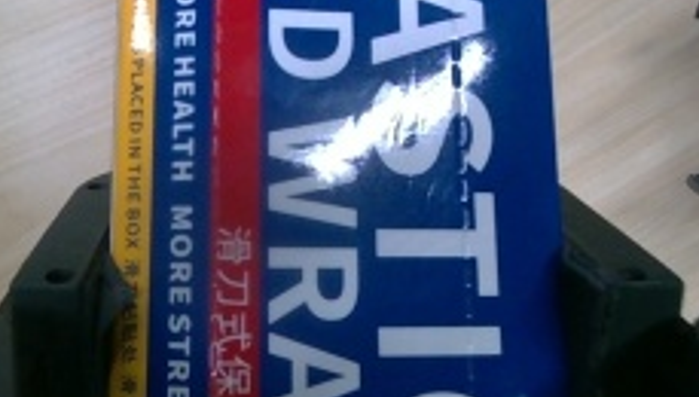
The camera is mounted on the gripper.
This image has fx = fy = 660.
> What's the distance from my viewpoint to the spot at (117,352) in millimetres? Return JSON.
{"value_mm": 75}
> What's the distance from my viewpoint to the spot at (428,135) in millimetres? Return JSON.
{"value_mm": 85}
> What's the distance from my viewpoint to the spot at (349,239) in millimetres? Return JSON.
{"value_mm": 81}
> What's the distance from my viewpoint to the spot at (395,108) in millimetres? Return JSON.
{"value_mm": 85}
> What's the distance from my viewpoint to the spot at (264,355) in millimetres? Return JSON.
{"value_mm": 77}
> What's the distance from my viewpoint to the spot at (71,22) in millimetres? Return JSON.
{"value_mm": 293}
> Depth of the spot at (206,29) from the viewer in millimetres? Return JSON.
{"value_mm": 81}
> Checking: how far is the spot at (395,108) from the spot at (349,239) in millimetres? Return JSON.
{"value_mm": 18}
